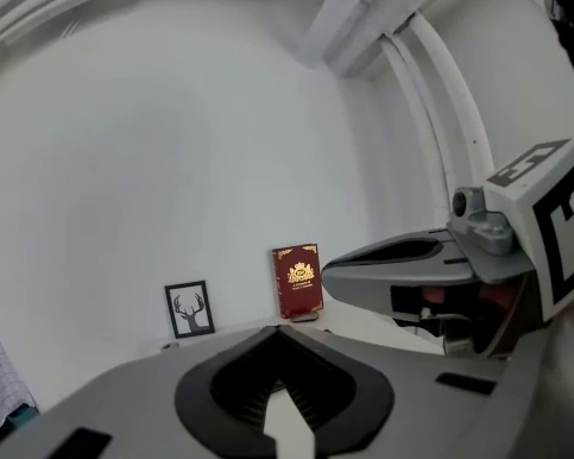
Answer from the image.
- What's the range from the camera to the point at (206, 162)?
- ~627 mm.
- For this image, determine the depth of the point at (308, 90).
- ~789 mm.
- the point at (284, 296) vs the point at (376, 168), which is further away
- The point at (376, 168).
- How far does the point at (206, 162) sit from the point at (284, 296)?
- ~602 mm.
- Where along the depth axis is the point at (339, 309), counting from the camera?
- ~681 mm.
- From the camera, how far is the point at (304, 236)?
- ~751 mm.
- Could you estimate how far the point at (353, 143) is from the camera?
- ~860 mm.
- Distance, the point at (308, 90) to the point at (339, 309)?
- ~1040 mm.
